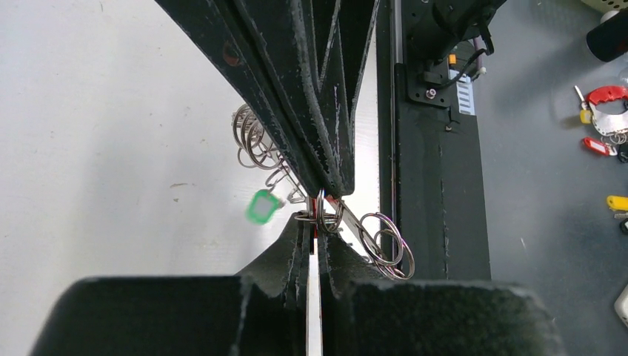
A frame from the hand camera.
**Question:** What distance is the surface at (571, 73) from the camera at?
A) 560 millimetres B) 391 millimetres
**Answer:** A

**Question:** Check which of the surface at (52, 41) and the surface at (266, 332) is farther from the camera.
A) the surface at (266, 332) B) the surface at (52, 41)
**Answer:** B

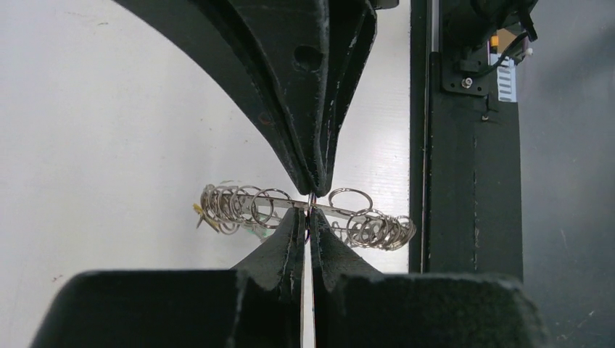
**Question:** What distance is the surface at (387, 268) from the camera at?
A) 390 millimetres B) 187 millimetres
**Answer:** A

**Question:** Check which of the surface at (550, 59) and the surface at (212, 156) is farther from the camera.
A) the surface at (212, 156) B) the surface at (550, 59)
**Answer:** B

